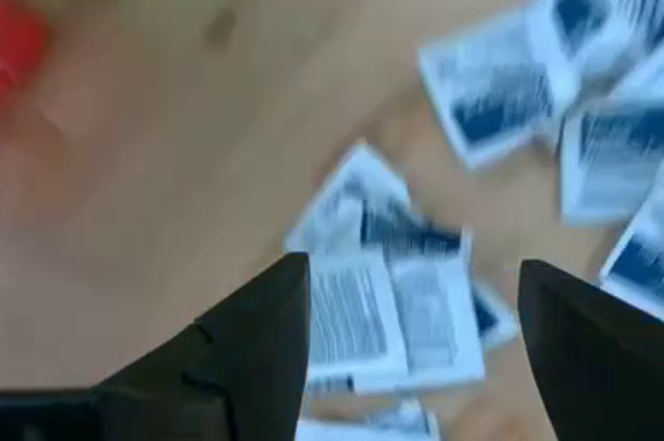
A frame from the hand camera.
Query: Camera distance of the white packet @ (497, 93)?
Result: 8.1 in.
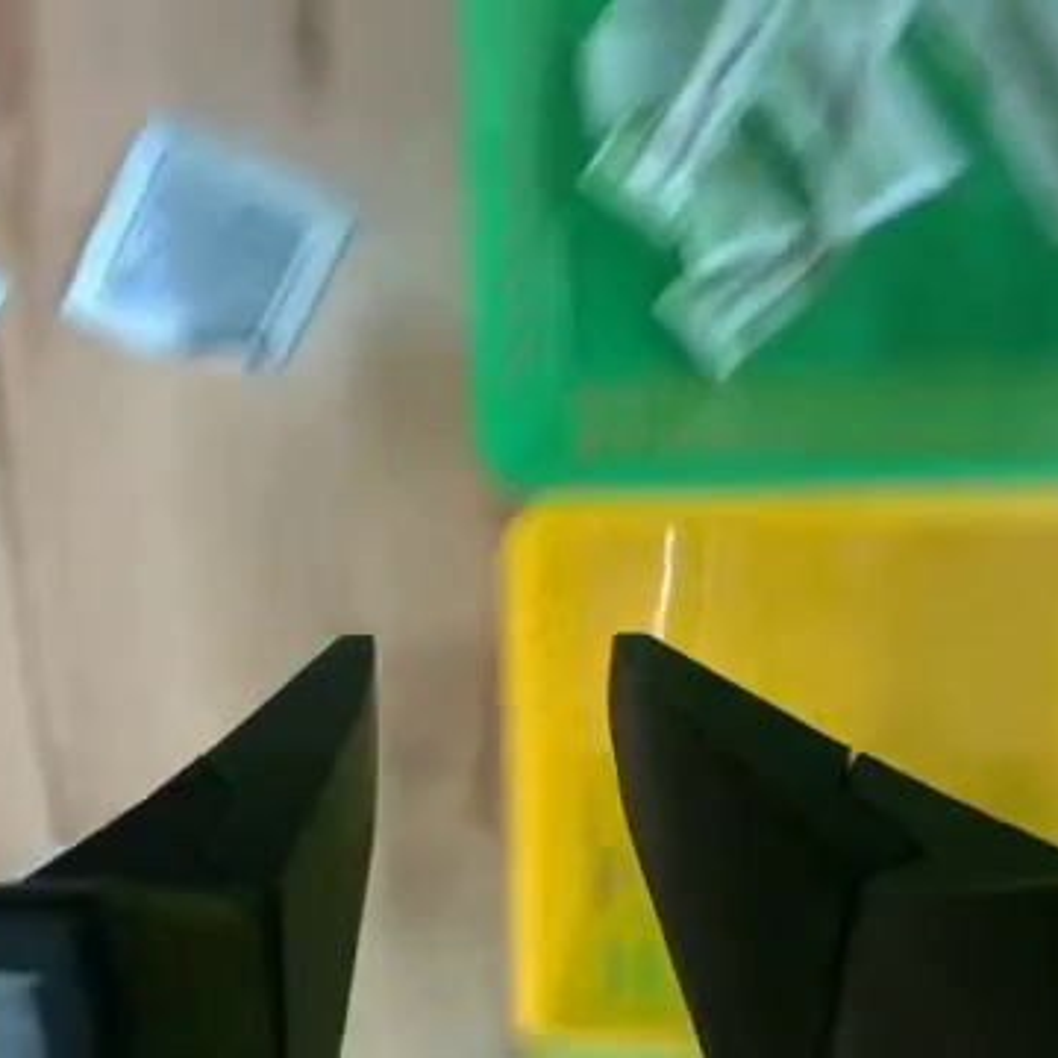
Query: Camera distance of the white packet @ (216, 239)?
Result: 8.2 in.
